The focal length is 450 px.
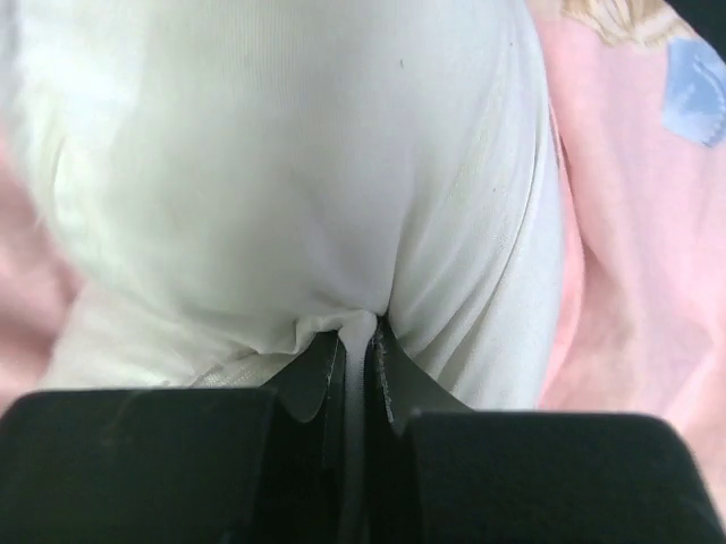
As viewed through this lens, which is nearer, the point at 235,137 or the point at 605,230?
the point at 235,137

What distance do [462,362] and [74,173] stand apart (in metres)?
0.140

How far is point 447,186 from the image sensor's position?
0.146 metres

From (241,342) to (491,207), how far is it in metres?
0.095

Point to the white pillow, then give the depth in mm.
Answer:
(284, 171), 139 mm

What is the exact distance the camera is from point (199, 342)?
14.8 cm

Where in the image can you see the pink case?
(635,227)

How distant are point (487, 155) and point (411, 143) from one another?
2.6cm

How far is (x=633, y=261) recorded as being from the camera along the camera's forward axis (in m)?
0.172

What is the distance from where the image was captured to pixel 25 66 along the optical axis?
0.136 metres

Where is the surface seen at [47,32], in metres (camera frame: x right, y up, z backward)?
(-0.096, 0.072, -0.133)

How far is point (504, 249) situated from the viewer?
149 millimetres

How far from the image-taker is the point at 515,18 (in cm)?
14.7

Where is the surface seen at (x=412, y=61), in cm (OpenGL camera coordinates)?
(1.5, 6.7, -14.1)

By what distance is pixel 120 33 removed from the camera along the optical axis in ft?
0.430

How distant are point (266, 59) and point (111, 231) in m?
0.073

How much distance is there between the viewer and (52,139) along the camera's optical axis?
0.140 meters
